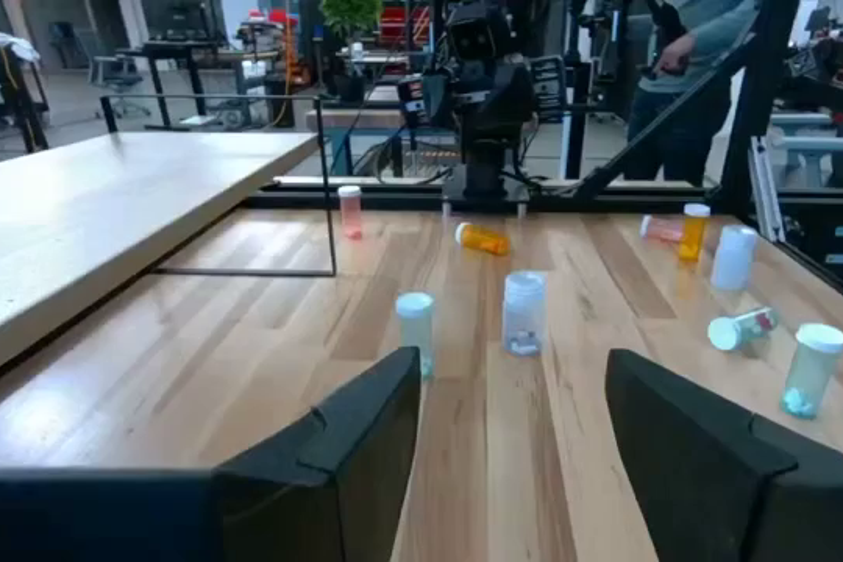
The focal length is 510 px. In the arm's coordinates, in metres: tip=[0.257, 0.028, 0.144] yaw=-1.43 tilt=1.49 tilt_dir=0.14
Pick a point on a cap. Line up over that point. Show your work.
Cap: pixel (818, 336)
Spot straight below the gripper: below the picture
Error right in the picture: about 0.214 m
Error up in the picture: about 0.193 m
Picture right, in the arm's axes = (cos(yaw), sin(yaw)) = (cos(-1.43), sin(-1.43)) = (0.140, -0.990)
Picture up, in the arm's axes = (-sin(yaw), cos(yaw)) = (0.990, 0.140)
Move = error right * picture right + error up * picture up = 0.214 * (0.140, -0.990) + 0.193 * (0.990, 0.140) = (0.221, -0.185) m
Goal = tip + move = (0.257, 0.028) + (0.221, -0.185) = (0.478, -0.157) m
Length of the move = sqrt(0.221^2 + (-0.185)^2) = 0.288 m
Lined up to begin with (within 0.02 m)? 0.288 >= 0.02, so no
